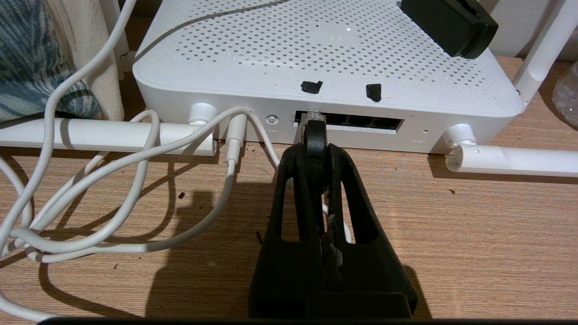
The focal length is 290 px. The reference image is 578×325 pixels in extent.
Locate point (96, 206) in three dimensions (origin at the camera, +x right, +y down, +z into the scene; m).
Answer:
(-0.089, 0.018, 0.136)

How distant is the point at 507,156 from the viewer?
0.144 m

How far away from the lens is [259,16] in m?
0.169

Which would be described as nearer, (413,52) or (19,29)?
(19,29)

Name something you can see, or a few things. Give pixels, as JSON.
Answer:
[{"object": "ethernet cable", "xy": [314, 135]}]

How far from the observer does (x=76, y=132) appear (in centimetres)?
12.7

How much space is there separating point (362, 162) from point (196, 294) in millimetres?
105

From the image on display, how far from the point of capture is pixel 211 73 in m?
0.140

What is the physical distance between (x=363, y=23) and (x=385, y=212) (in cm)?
11.1

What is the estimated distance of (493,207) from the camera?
0.509ft

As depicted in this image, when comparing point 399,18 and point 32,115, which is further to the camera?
point 399,18

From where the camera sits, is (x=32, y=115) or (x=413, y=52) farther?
(x=413, y=52)

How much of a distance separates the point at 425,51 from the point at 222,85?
11.5 cm

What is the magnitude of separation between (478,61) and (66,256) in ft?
0.739

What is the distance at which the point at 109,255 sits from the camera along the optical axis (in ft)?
0.409

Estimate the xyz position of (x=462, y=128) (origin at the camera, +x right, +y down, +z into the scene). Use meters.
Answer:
(0.088, -0.021, 0.151)

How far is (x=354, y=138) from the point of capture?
0.524ft

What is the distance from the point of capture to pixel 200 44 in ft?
0.493
